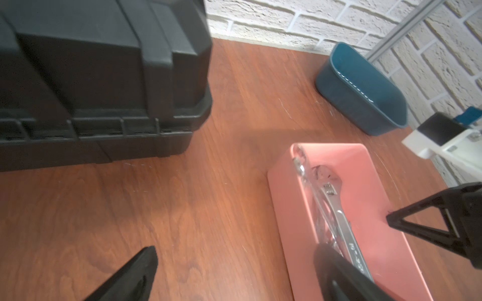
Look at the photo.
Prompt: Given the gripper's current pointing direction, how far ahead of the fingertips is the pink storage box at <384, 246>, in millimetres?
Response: It's 104 millimetres.

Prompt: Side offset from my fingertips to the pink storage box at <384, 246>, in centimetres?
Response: It's 22.1 centimetres right.

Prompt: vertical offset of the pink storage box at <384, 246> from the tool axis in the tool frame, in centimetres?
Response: Go 14.5 centimetres down.

